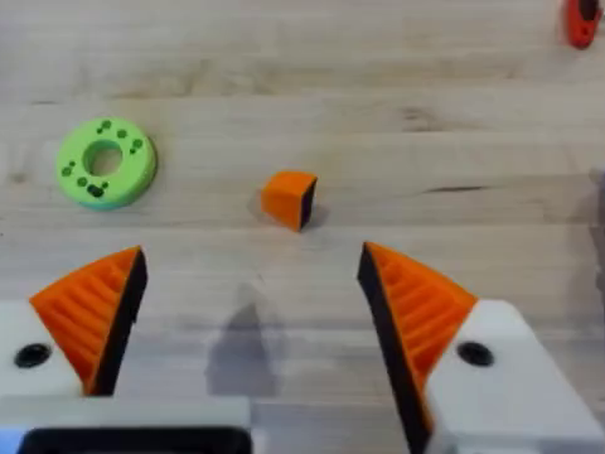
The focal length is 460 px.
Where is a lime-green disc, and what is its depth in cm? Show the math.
Location: (107, 191)
Endpoints: (57, 163), (155, 163)
Apparent size = 155 - 57 = 98 px
Physical size ~ 9.1 cm
Distance = focal length * physical size / apparent size = 460 * 9.1 / 98 = 42.7 cm
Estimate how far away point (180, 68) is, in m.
0.470
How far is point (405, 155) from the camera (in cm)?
42.4
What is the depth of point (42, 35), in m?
0.495
